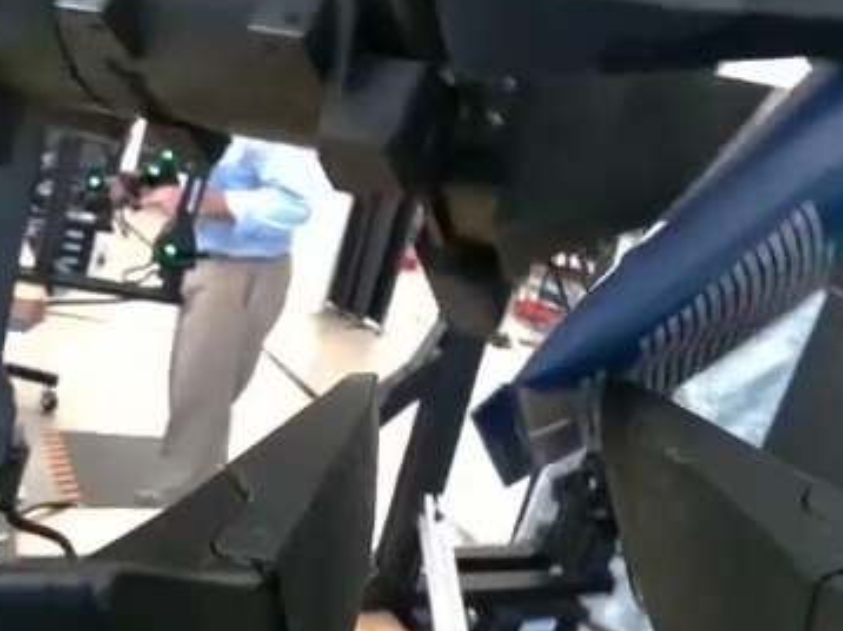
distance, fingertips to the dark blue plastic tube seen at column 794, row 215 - 5.2cm
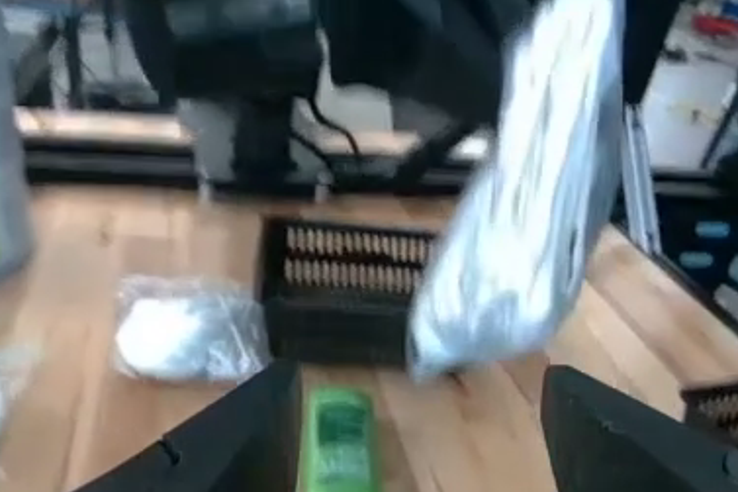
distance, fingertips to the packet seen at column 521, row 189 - 5.1cm
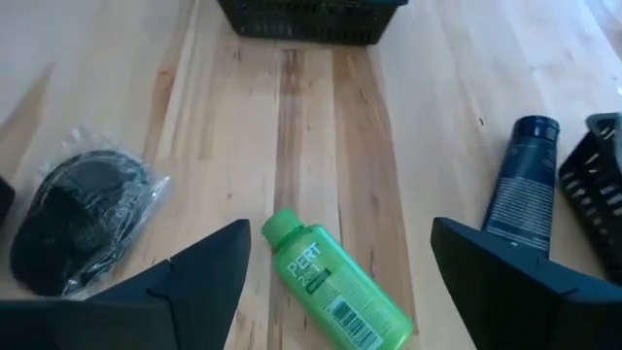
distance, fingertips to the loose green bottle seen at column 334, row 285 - 6.9cm
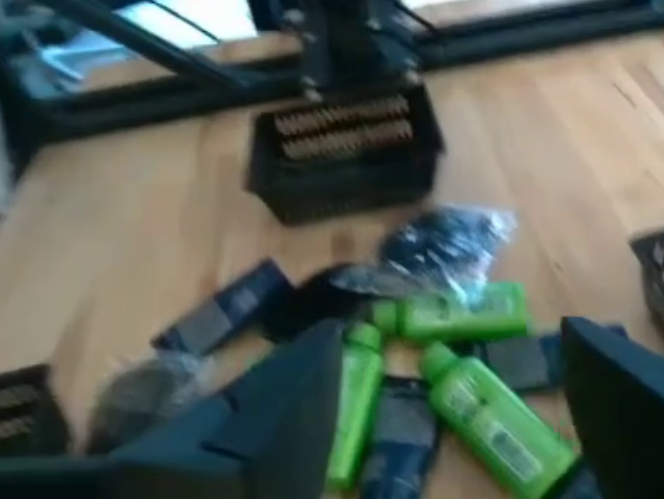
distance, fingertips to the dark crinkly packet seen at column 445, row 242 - 29.4cm
